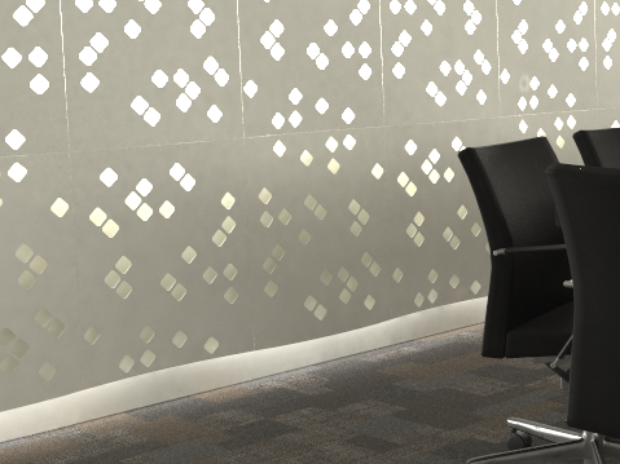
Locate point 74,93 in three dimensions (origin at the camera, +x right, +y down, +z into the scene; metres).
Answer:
(-0.63, -0.37, 3.04)

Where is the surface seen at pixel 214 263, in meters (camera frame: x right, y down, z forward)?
(-0.28, 0.09, 3.39)

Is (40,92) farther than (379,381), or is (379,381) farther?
(379,381)

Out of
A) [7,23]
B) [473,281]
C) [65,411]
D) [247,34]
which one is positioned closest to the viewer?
[7,23]

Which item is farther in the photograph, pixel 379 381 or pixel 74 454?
pixel 379 381

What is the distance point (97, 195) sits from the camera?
122 inches

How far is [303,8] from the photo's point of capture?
3.55 m

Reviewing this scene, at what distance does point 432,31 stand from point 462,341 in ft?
3.52

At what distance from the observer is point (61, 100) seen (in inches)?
119

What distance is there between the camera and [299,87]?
358 centimetres

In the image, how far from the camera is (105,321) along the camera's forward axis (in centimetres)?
316

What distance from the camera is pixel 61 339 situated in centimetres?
306

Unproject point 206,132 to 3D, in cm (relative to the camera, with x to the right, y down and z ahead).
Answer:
(-30, -29, 332)

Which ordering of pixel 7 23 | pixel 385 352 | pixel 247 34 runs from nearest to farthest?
pixel 7 23 → pixel 247 34 → pixel 385 352

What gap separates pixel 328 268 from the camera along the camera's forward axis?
3.68 meters

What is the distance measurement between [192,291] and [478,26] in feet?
4.95

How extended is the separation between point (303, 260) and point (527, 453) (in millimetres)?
1246

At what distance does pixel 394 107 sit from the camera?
3.84 m

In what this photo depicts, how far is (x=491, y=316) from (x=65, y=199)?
4.02ft

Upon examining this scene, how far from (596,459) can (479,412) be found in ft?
2.21

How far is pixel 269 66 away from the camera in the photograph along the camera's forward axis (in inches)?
137

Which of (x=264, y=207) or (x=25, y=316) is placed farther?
(x=264, y=207)

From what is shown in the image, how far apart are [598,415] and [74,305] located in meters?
1.61
